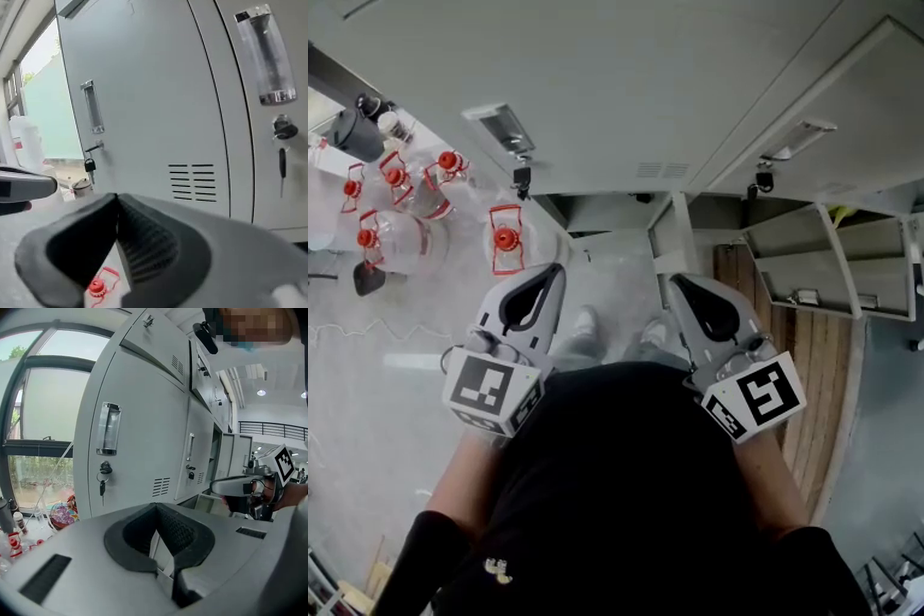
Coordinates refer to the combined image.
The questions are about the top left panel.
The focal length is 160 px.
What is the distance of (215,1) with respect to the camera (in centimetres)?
14.3

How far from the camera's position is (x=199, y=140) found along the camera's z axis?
0.22 m

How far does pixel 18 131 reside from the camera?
38.88 inches

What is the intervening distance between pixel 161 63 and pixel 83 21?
20.5 cm

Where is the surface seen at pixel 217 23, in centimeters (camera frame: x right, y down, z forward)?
(8.6, -14.9, 15.5)

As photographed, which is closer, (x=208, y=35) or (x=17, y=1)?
(x=208, y=35)

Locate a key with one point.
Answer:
[281, 134]

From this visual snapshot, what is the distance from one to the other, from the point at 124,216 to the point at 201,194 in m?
0.17

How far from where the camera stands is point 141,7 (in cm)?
18.0

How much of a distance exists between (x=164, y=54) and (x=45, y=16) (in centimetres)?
220.7

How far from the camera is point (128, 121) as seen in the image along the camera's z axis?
265mm

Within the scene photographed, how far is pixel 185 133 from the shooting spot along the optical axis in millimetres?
227

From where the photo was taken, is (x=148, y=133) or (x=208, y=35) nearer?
(x=208, y=35)

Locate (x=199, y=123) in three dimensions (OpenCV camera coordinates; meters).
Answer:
(0.061, -0.038, 0.214)

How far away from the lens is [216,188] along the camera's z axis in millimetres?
234

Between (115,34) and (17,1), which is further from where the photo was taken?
(17,1)

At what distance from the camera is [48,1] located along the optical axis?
97.3 cm

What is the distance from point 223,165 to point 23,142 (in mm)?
1371
